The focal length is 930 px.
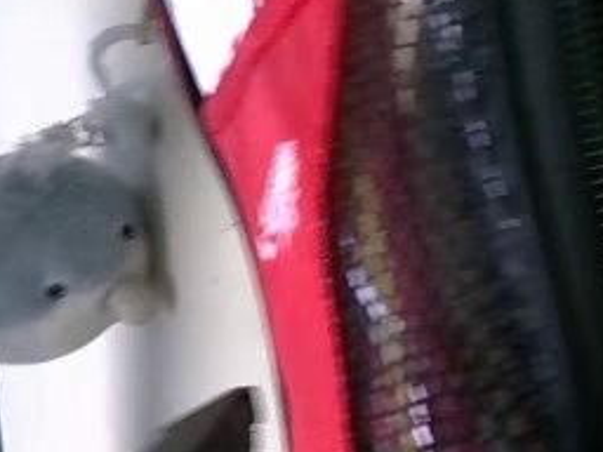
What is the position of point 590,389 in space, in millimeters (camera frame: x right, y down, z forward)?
(36, 21, 113)

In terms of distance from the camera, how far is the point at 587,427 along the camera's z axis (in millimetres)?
113

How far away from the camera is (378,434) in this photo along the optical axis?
148mm

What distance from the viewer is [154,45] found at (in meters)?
0.30

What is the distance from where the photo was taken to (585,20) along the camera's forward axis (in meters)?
0.12

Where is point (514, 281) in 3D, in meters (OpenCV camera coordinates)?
(0.028, 0.007, 0.121)

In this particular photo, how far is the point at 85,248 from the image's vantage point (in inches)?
11.53

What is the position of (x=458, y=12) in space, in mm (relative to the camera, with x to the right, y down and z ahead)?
(21, -28, 126)

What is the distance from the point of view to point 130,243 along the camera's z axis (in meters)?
0.30

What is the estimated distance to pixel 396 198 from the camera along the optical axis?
0.14 m

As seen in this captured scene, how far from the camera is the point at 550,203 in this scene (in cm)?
11.6

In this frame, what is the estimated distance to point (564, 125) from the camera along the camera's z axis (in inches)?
4.56
